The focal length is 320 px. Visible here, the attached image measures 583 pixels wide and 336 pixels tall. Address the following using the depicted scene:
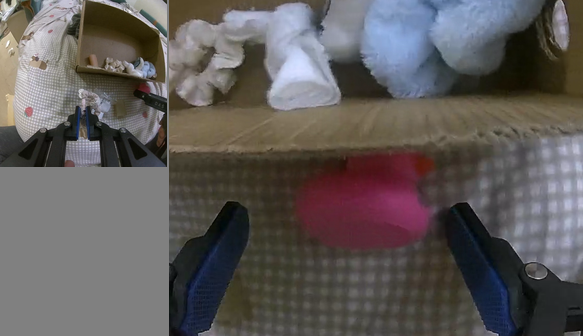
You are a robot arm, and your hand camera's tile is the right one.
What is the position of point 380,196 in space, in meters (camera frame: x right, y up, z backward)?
(0.001, -0.009, -0.099)

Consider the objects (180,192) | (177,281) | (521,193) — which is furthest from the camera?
(180,192)

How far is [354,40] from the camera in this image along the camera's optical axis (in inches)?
4.75

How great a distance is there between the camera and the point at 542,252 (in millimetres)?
116

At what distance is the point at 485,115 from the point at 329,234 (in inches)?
2.53

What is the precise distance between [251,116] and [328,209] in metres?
0.041

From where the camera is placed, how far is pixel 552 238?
11.5 centimetres

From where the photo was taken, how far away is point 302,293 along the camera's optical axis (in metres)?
0.139

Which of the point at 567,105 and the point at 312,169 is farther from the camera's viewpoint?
the point at 312,169

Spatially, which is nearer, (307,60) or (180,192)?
(307,60)

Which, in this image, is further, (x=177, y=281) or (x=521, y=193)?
(x=521, y=193)

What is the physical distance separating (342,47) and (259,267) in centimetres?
10.9

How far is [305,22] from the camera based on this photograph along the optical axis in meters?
0.128

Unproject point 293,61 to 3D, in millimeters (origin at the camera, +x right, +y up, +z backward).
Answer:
(-31, 40, -114)

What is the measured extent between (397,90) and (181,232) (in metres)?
0.135

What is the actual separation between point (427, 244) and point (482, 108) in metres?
0.065

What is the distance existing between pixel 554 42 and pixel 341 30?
0.279ft

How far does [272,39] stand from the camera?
129mm

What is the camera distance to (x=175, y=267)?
7.4cm

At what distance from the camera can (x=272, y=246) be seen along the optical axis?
0.466 ft

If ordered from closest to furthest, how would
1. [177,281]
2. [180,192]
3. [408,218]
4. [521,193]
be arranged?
1. [177,281]
2. [408,218]
3. [521,193]
4. [180,192]

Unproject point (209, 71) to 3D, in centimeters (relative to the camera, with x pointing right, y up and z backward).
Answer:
(-8.7, 4.8, -14.5)

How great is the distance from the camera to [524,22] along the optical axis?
9.1 cm
